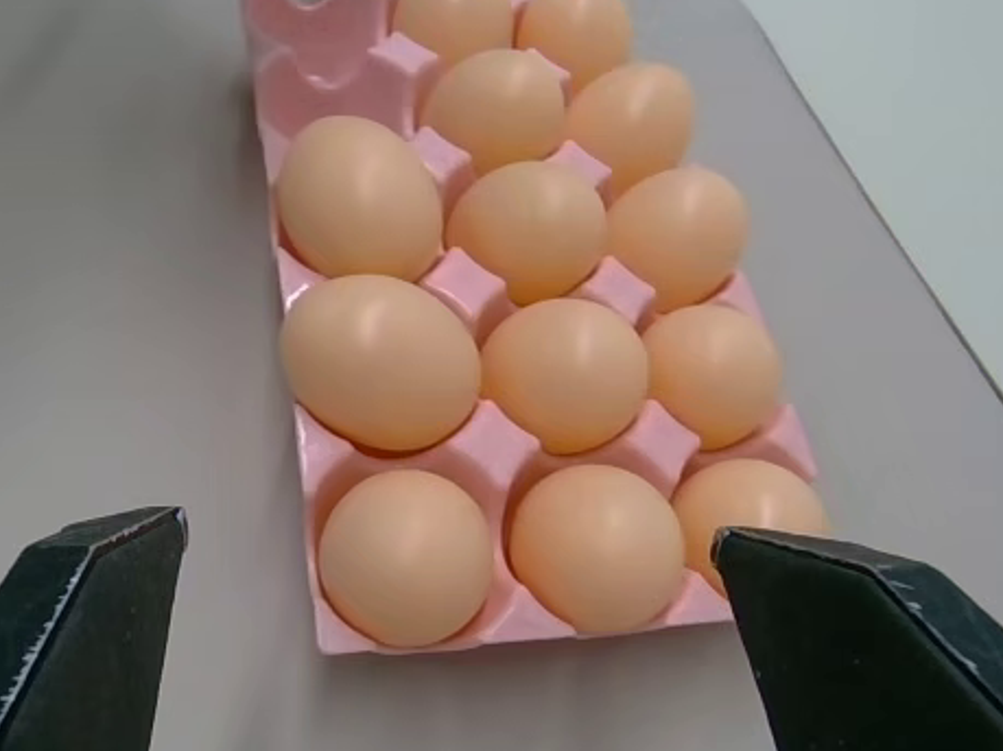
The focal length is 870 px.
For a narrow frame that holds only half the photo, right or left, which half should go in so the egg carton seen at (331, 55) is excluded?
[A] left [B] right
[B]
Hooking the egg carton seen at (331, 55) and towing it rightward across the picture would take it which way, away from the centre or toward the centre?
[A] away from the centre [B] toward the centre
[B]
